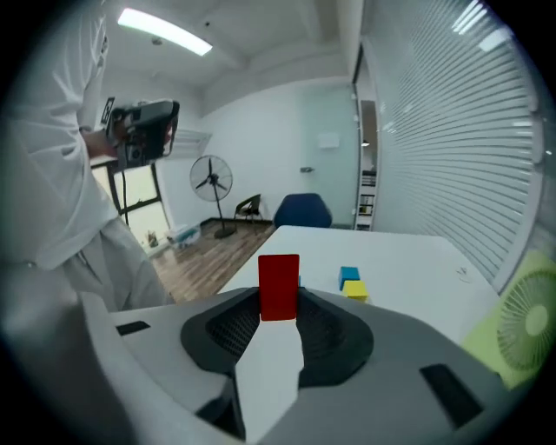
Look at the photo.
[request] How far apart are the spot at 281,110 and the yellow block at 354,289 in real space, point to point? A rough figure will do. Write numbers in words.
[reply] Eight feet
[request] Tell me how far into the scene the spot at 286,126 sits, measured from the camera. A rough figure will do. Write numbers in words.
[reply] Six feet
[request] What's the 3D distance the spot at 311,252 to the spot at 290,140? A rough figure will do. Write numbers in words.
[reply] Six feet
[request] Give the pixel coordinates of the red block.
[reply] 280,285
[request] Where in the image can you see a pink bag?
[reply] No pink bag in this image
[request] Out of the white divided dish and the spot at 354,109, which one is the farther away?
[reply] Not in this picture
